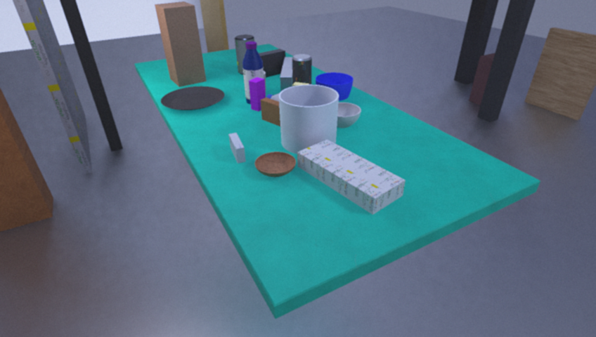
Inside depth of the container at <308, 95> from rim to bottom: 10.5 cm
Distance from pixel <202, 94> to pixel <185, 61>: 13.5 cm
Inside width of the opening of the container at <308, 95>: 12.3 cm
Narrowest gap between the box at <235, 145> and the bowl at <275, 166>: 3.3 cm
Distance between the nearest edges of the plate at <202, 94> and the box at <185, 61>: 5.9 cm
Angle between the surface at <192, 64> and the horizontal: 90 deg
